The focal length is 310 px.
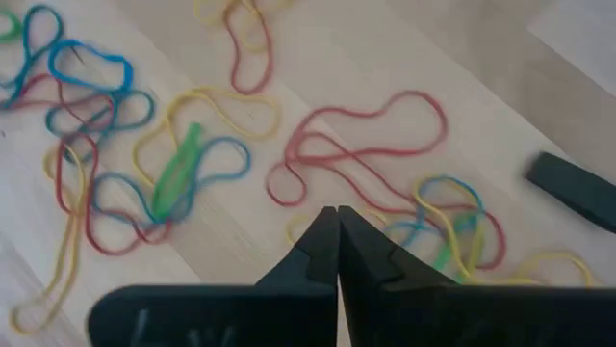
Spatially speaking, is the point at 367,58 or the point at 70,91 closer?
the point at 367,58

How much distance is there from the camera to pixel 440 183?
208 mm

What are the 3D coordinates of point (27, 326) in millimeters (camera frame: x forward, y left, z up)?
(232, 209, -115)

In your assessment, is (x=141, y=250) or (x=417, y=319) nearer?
(x=417, y=319)

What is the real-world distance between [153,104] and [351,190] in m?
0.163

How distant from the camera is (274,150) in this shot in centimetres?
22.3

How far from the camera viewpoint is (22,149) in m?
0.248

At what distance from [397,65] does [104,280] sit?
264 millimetres

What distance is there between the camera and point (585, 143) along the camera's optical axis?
0.199 metres

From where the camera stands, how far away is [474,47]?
0.702ft

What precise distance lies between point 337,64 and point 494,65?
4.21 inches

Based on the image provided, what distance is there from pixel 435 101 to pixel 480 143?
4.1cm

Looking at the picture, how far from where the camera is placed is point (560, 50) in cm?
20.7

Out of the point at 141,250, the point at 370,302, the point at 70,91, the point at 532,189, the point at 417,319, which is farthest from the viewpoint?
the point at 70,91

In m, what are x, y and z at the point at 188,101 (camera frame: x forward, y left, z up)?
(0.235, 0.089, 0.053)

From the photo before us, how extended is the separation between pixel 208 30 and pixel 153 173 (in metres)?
0.117

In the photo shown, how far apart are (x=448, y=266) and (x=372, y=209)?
6.0cm

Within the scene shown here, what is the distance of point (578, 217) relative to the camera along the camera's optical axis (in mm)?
195

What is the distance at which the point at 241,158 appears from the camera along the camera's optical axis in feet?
0.740

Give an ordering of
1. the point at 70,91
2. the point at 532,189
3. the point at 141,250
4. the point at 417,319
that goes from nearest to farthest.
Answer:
the point at 417,319
the point at 532,189
the point at 141,250
the point at 70,91

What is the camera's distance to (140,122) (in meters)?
0.238

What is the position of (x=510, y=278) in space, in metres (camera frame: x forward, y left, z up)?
(0.196, -0.130, -0.067)

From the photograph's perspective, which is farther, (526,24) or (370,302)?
(526,24)
